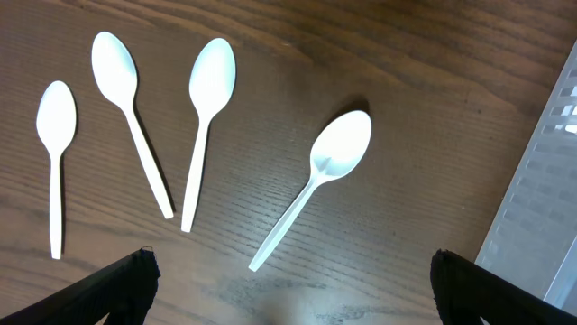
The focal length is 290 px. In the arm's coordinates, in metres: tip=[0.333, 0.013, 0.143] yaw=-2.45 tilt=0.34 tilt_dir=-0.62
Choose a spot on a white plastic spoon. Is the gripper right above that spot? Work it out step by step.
White plastic spoon: pixel (341, 143)
Going straight down, the gripper lands at: (306, 179)
Gap right in the picture ≈ 0.027 m
Gap up in the picture ≈ 0.031 m
Picture right, in the arm's axes = (cos(yaw), sin(yaw)) = (cos(-2.45), sin(-2.45)) = (-0.770, -0.638)
Picture up, in the arm's axes = (-sin(yaw), cos(yaw)) = (0.638, -0.770)
Move = gap right * picture right + gap up * picture up = 0.027 * (-0.770, -0.638) + 0.031 * (0.638, -0.770) = (-0.001, -0.041) m
Target = tip + move = (0.333, 0.013) + (-0.001, -0.041) = (0.332, -0.028) m
Length of the move = sqrt((-0.001)^2 + (-0.041)^2) = 0.041 m
Lined up (within 0.02 m)? 0.041 >= 0.02, so no
